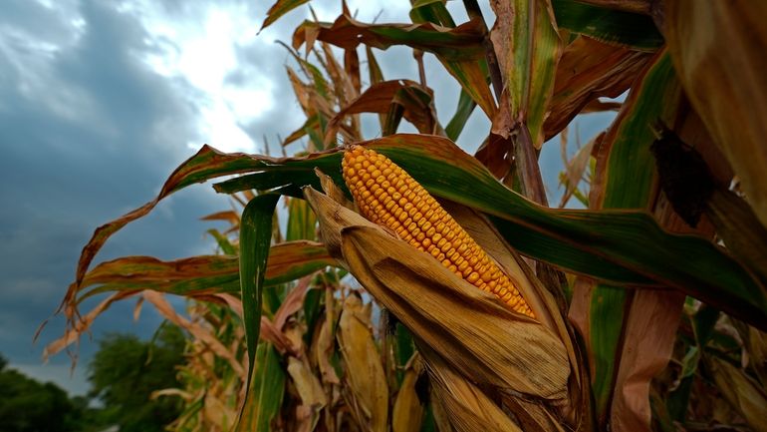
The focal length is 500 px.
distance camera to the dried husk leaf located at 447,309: 30 centimeters
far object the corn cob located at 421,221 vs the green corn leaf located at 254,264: the green corn leaf
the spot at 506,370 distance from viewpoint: 29 centimeters
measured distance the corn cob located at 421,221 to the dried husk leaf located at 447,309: 6 centimeters
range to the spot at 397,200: 32 centimeters
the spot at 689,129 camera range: 28 centimeters
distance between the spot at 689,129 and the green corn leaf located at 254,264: 33 centimeters
